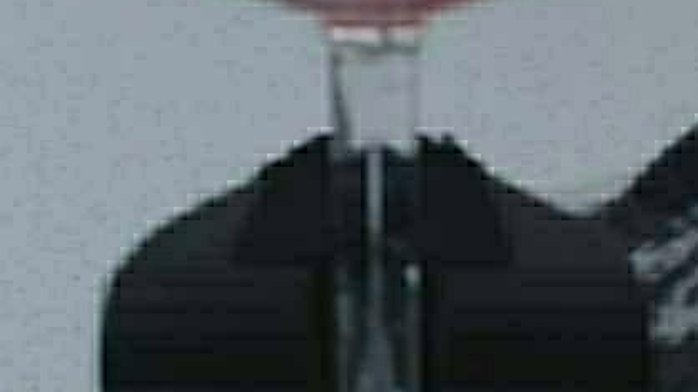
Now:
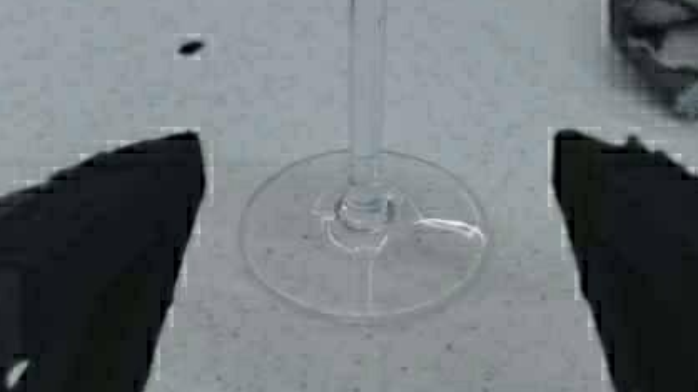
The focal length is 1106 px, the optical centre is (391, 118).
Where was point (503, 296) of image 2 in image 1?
out of view
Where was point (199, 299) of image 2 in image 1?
out of view
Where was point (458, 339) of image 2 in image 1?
out of view
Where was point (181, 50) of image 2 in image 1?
out of view
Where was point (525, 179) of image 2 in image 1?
out of view
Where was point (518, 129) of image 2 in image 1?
out of view
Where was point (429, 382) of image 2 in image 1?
out of view
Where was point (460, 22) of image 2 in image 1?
out of view
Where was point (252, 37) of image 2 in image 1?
out of view
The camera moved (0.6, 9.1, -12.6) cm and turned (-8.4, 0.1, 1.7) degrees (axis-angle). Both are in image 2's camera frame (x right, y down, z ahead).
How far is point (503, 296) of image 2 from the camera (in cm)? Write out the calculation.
Same point in image 1: out of view, so can't triangulate
Estimated depth ≈ 27.4 cm
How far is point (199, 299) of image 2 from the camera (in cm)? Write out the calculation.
Same point in image 1: out of view, so can't triangulate
Estimated depth ≈ 27.4 cm
